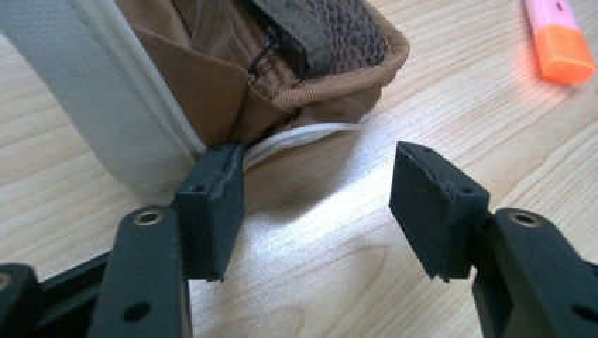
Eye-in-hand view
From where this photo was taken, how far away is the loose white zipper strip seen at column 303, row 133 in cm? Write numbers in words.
ten centimetres
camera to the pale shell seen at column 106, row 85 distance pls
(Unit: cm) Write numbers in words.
seven centimetres
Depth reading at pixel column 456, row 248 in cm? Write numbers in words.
eight centimetres
